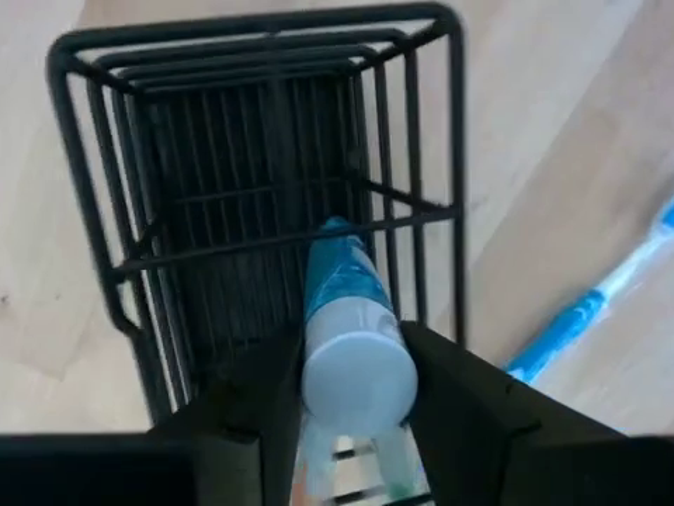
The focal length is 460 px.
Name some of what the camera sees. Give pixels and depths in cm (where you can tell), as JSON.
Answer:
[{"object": "small blue bottle", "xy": [348, 331], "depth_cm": 8.3}, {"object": "wire caddy", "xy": [261, 211]}]

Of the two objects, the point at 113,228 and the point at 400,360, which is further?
the point at 113,228

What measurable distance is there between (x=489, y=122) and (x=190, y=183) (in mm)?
122

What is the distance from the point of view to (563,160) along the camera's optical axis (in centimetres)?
19.4

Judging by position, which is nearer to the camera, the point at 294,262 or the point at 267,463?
the point at 267,463

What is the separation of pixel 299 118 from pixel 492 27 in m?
0.08

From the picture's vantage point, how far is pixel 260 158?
0.18 m

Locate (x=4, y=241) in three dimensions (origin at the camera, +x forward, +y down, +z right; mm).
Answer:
(179, -5, -138)

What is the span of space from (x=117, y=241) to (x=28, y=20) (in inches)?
3.40

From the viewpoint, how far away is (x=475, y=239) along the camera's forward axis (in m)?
0.20

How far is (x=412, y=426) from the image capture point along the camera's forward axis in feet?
0.32

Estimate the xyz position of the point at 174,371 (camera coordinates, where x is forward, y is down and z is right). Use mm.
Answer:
(187, 50, -69)

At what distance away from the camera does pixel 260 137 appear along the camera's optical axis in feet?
0.58

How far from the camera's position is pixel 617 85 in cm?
18.6

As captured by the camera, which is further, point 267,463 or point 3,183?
point 3,183

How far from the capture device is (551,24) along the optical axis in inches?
6.96

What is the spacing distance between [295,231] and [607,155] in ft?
0.44

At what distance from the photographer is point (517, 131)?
0.19 meters
